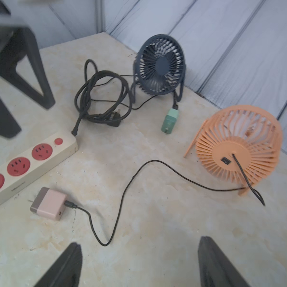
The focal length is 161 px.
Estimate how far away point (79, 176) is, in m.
0.32
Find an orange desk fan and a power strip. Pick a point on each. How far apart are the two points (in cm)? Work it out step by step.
Orange desk fan: pixel (238, 149), depth ~ 26.3 cm
Power strip: pixel (1, 178), depth ~ 27.1 cm
Difference across the image ~ 39.6 cm
Depth difference = 27.1 - 26.3 = 0.8 cm
Straight-line distance = sqrt(difference across the image**2 + depth difference**2) = sqrt(39.6**2 + 0.8**2) = 39.6 cm
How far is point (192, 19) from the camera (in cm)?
43.4
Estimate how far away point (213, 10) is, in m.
0.40
